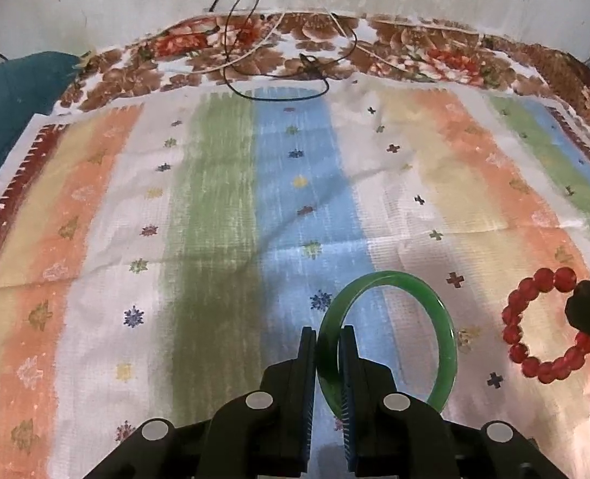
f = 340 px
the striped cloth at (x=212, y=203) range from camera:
39.8cm
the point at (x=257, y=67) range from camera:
65.6cm
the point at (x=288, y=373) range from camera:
9.2cm
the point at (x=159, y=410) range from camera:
23.8cm
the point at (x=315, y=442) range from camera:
22.6cm
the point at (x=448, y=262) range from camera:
33.3cm
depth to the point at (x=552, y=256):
33.8cm
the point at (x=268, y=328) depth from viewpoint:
29.5cm
